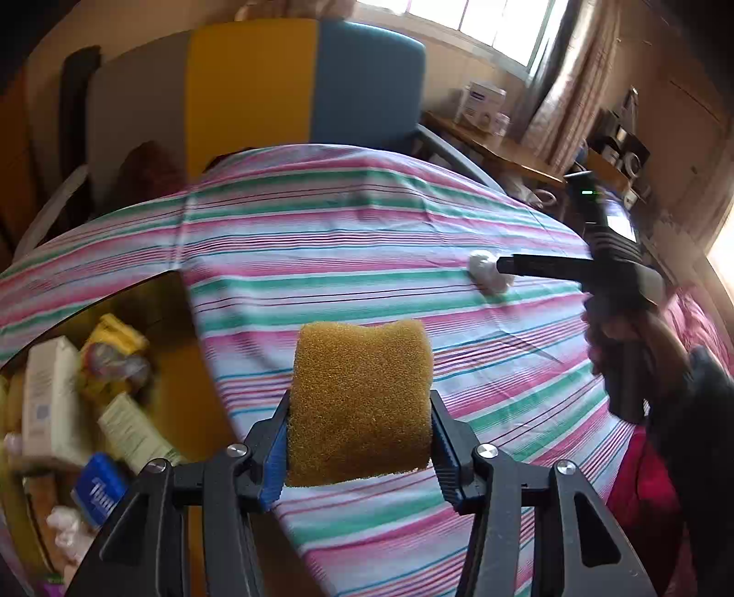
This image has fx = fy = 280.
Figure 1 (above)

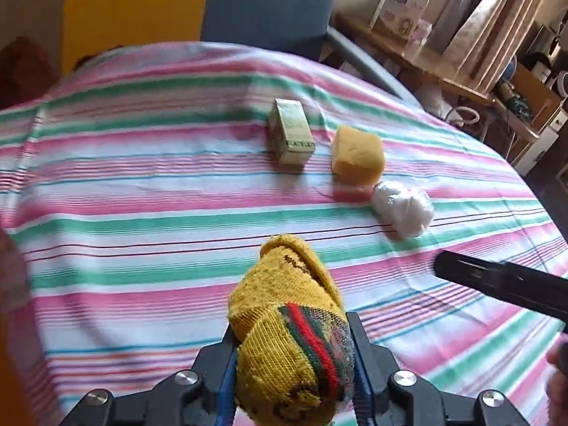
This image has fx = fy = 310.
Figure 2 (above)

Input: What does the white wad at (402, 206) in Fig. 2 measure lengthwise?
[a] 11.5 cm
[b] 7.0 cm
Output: [b] 7.0 cm
